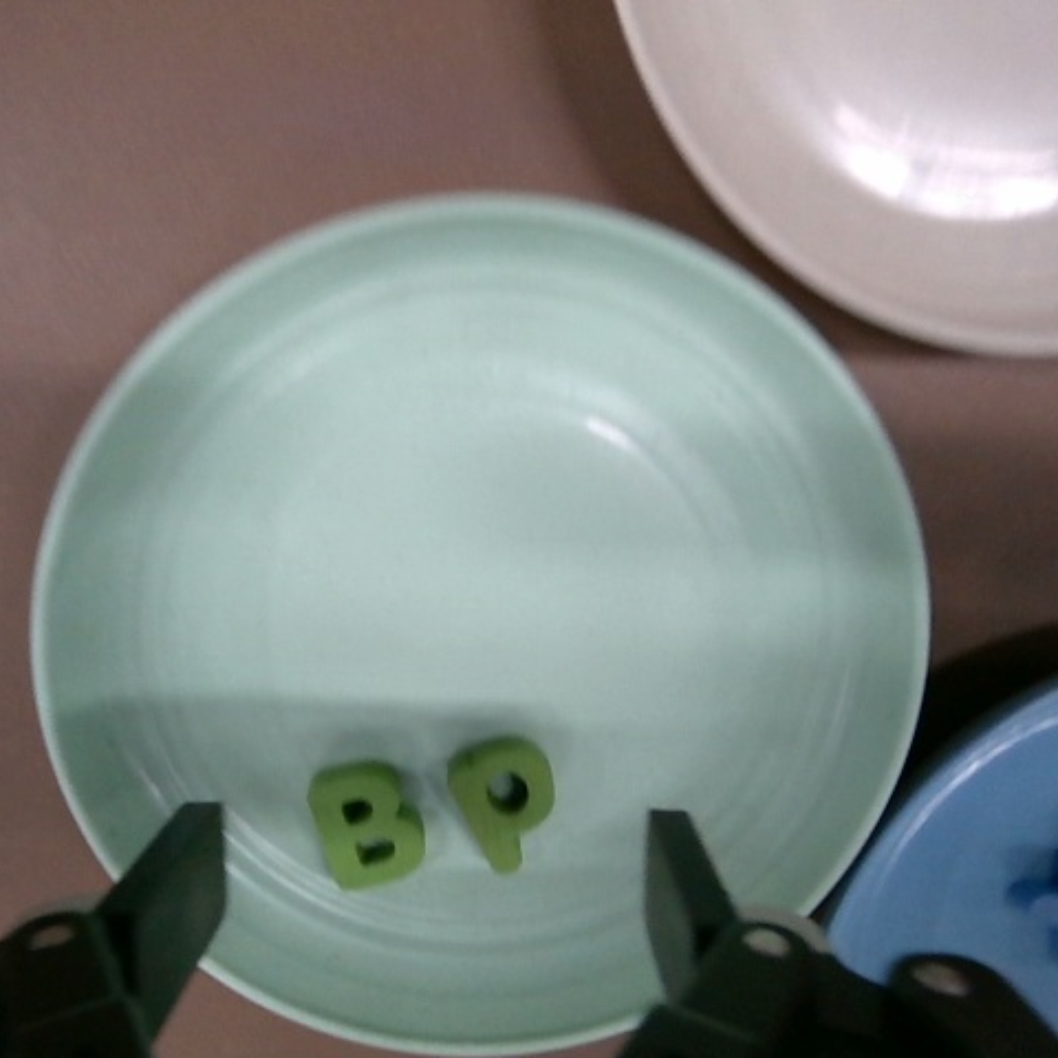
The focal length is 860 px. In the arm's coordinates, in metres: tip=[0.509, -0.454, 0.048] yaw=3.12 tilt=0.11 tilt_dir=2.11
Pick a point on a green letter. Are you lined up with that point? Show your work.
Green letter: at (373, 832)
Going straight down, the gripper lands at: (436, 752)
Gap right in the image ≈ -0.016 m
Gap up in the image ≈ -0.017 m
Image right, in the arm's axes = (cos(yaw), sin(yaw)) = (cos(3.12), sin(3.12)) = (-1.000, 0.022)
Image up, in the arm's axes = (-sin(yaw), cos(yaw)) = (-0.022, -1.000)
Move = gap right × image right + gap up × image up = -0.016 × (-1.000, 0.022) + (-0.017) × (-0.022, -1.000) = (0.016, 0.017) m
New position = tip + move = (0.509, -0.454) + (0.016, 0.017) = (0.525, -0.437) m
Distance to move = √(0.016² + 0.017²) = 0.023 m
Lined up (within 0.02 m)? 0.023 ≥ 0.02, so no
